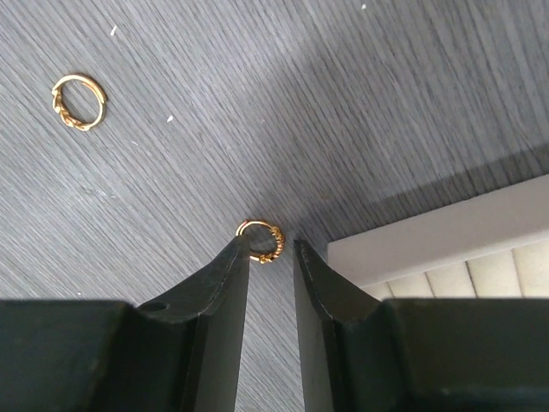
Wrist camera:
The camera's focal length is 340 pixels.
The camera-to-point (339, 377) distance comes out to 6 cm.
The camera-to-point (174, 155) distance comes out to 14 cm.
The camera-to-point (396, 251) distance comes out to 12 cm.
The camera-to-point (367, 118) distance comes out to 12 cm.
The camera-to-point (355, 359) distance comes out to 5 cm.
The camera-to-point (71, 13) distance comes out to 12 cm.
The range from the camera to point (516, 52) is 10 cm.
